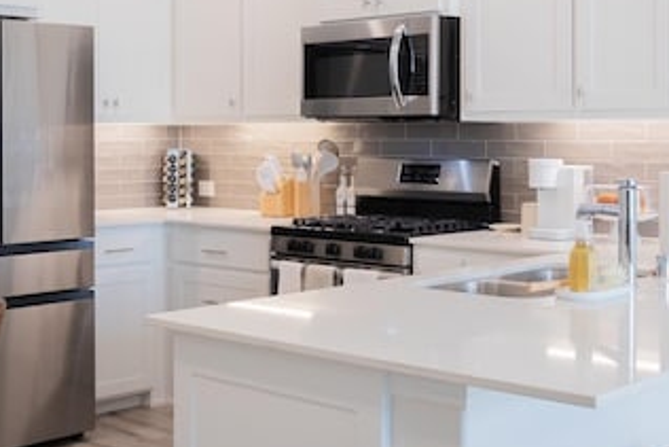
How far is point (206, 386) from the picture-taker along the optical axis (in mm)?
2392

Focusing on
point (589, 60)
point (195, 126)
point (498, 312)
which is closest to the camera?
point (498, 312)

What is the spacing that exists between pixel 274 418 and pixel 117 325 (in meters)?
2.96

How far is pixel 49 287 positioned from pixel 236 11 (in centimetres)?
166

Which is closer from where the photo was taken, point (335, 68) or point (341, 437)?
point (341, 437)

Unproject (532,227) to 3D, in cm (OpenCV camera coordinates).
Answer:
(77, 2, 430)

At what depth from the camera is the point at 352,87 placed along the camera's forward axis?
468 centimetres

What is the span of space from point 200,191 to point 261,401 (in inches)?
147

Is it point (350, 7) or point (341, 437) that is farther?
point (350, 7)

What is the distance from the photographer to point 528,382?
5.91ft

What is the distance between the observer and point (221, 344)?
236cm

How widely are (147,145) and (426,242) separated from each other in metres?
2.22

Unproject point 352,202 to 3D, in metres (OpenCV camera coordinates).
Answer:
(0.08, -0.10, 5.15)

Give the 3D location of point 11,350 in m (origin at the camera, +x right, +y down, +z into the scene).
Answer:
(-1.28, 0.50, 4.40)

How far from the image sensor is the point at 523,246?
399 centimetres

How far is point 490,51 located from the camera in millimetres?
4311

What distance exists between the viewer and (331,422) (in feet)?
7.04

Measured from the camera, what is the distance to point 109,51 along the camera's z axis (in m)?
5.33

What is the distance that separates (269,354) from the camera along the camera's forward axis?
89.0 inches

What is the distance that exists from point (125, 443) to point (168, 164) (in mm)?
1745

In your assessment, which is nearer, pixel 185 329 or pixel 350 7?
pixel 185 329

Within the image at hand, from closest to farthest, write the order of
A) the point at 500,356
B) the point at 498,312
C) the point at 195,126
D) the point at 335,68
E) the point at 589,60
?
the point at 500,356, the point at 498,312, the point at 589,60, the point at 335,68, the point at 195,126

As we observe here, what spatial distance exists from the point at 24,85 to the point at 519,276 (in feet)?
7.26
